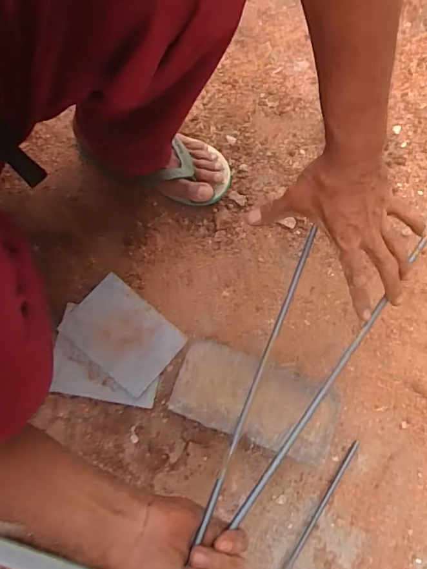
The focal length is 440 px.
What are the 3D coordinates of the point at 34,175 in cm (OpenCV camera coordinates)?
(-20.8, -12.6, 50.8)

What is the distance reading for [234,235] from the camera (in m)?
0.69

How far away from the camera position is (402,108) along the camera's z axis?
2.416 feet

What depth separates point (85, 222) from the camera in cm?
67.8

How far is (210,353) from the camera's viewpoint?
0.58 meters

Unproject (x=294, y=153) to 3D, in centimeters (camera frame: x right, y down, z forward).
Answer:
(13.1, -21.3, 70.8)

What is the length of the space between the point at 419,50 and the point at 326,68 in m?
0.55

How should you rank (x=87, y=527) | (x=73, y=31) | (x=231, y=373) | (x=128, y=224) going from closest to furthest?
(x=73, y=31)
(x=87, y=527)
(x=231, y=373)
(x=128, y=224)

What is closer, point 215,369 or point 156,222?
point 215,369

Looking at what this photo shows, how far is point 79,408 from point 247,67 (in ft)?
2.01

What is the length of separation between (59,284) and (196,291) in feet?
0.69

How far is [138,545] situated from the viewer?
14.02 inches

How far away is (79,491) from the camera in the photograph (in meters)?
0.39

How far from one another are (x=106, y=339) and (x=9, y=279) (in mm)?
191

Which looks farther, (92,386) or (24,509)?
(92,386)

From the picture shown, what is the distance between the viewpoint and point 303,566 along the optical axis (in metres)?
0.59

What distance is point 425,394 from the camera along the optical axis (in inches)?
24.93

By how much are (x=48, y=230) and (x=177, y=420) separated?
35.1cm

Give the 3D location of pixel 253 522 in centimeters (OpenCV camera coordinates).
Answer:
(5.5, 32.7, 60.1)

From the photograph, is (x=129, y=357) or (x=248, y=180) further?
(x=248, y=180)

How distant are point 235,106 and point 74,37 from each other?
0.43m

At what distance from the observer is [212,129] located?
0.72 meters

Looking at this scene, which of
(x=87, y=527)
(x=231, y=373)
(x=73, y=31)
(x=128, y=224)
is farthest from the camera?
(x=128, y=224)
